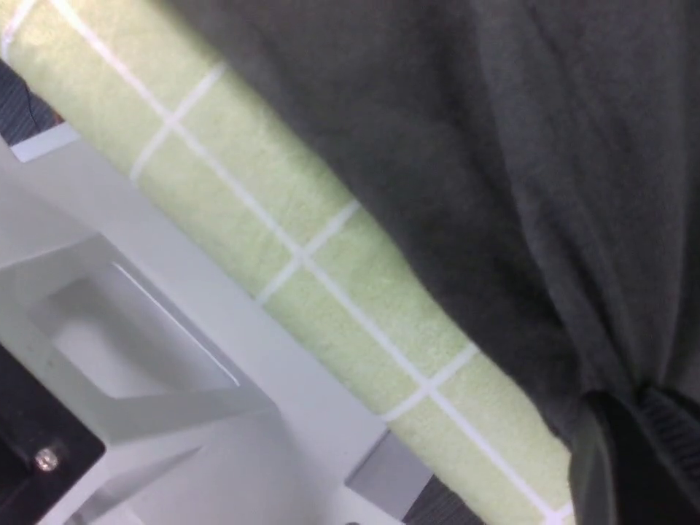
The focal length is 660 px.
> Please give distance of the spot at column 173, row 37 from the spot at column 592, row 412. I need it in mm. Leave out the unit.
138
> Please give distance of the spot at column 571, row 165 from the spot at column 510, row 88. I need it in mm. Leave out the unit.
22
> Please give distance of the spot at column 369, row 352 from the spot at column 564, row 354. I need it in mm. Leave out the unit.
55
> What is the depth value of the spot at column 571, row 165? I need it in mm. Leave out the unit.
141
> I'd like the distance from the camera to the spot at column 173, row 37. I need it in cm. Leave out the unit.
17.5
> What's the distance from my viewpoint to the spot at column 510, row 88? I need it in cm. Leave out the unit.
14.4
